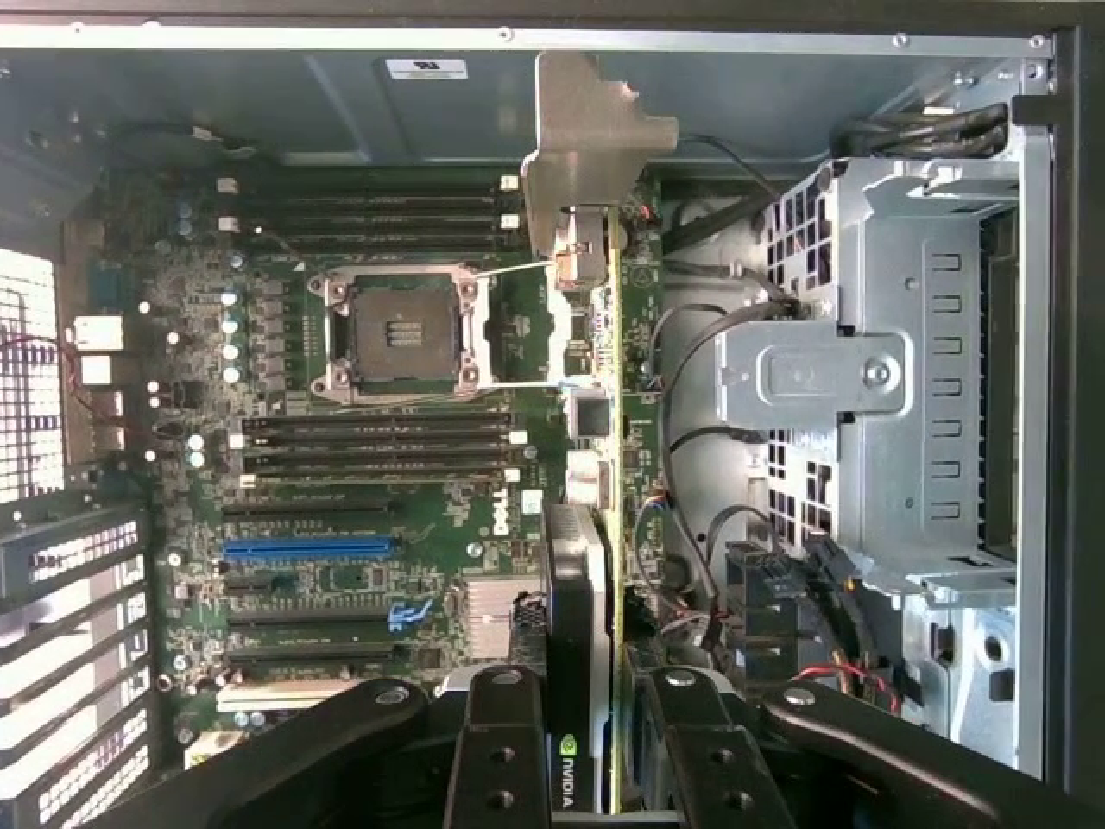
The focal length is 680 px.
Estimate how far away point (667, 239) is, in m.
0.391
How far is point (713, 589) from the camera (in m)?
0.360
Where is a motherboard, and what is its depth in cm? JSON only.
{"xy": [366, 405], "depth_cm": 37.3}
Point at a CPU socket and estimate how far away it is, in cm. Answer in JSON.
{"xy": [404, 323], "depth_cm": 37.2}
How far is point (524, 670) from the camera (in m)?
0.109
